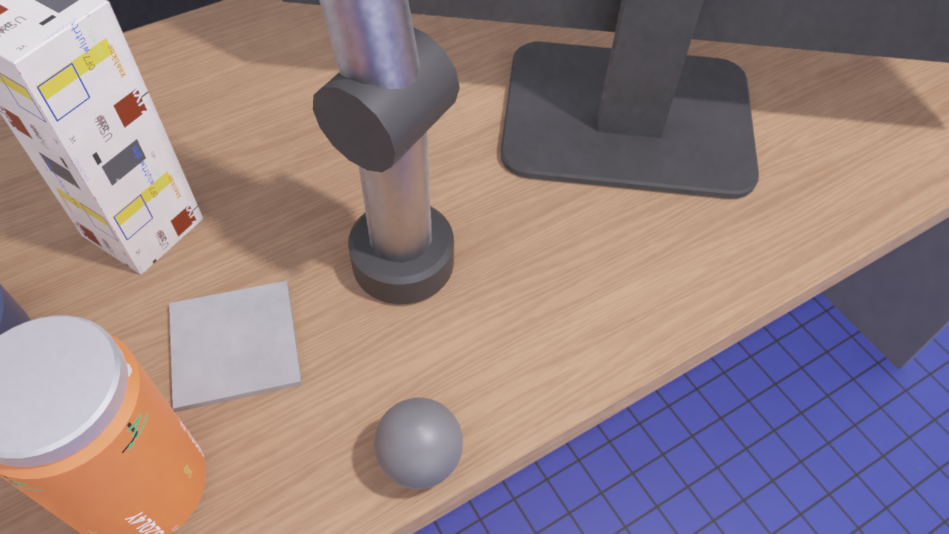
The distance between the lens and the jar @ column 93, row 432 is 14.4 in.
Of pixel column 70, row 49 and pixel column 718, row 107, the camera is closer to pixel column 70, row 49.
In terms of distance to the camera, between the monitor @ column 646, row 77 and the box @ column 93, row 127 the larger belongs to the monitor.
